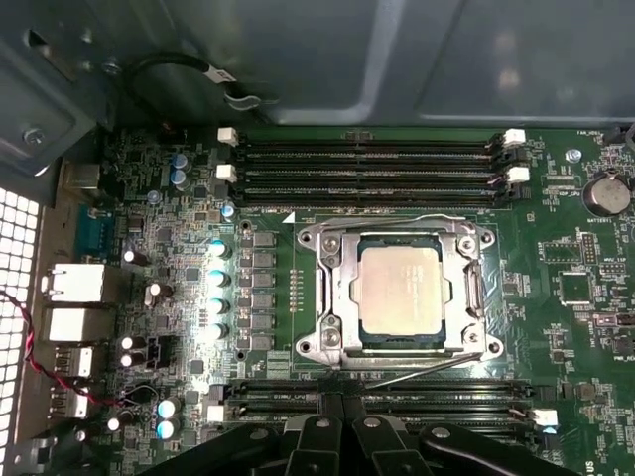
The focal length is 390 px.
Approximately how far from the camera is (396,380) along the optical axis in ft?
0.625

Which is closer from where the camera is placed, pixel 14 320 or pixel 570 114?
pixel 14 320

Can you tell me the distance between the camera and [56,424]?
0.580 ft

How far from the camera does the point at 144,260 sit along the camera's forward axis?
202 mm

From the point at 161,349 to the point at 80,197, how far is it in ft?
0.286

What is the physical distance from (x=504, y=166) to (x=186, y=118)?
170 mm

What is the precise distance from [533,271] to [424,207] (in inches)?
2.56

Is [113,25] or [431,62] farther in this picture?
[431,62]

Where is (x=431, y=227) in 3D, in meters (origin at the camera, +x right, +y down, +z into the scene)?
(0.059, -0.008, 0.205)

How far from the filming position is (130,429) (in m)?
0.189

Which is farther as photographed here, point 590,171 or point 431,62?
point 590,171

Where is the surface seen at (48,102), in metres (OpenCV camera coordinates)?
(-0.099, -0.051, 0.142)

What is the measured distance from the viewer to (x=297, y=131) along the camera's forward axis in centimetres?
21.7

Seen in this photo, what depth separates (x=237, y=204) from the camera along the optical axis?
20.3 centimetres

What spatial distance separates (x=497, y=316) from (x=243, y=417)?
135mm

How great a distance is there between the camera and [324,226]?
0.203 m

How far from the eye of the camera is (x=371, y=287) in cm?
19.3
